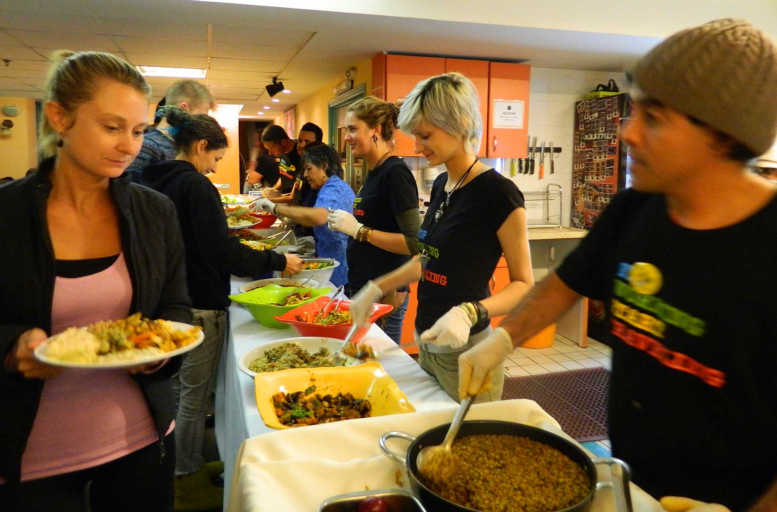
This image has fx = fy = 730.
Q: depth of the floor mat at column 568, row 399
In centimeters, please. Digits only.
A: 322.0
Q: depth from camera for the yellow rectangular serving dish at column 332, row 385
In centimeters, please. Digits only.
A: 156.2
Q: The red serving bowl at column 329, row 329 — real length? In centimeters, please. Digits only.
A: 29.7
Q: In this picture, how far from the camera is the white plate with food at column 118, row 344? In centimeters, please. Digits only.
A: 129.0
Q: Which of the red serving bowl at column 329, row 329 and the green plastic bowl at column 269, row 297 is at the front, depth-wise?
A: red serving bowl
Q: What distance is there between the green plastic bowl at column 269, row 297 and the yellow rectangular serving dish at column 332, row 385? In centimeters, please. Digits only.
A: 69.7
